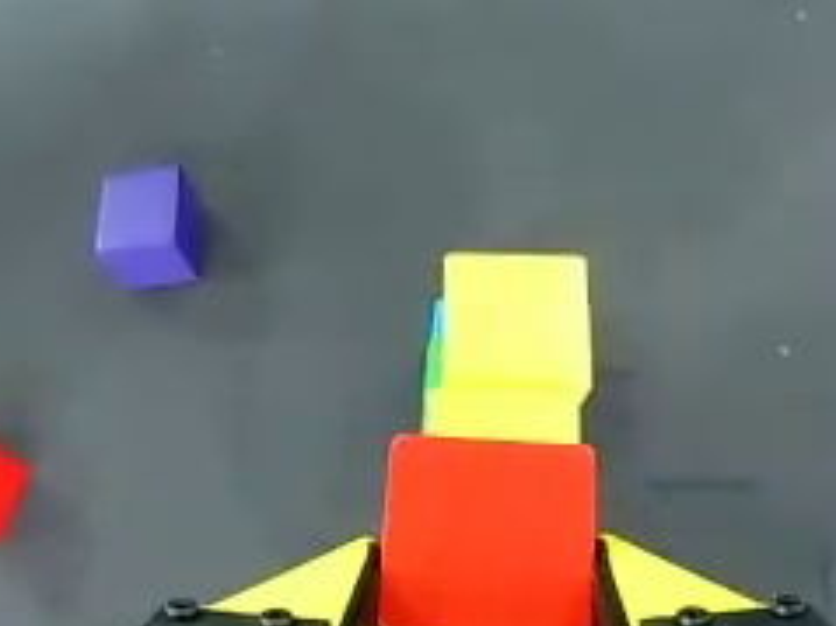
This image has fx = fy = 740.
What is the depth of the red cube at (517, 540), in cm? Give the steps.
Actual size ≈ 3.1 cm
Endpoints: (379, 540), (596, 540)
Size in the image = 596 - 379 = 217 px
Distance from the camera = focal length · actual size / size in the image = 740 · 3.1 / 217 = 10.6 cm
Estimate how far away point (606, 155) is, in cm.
27.8
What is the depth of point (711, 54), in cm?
30.5
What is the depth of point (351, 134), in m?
0.275
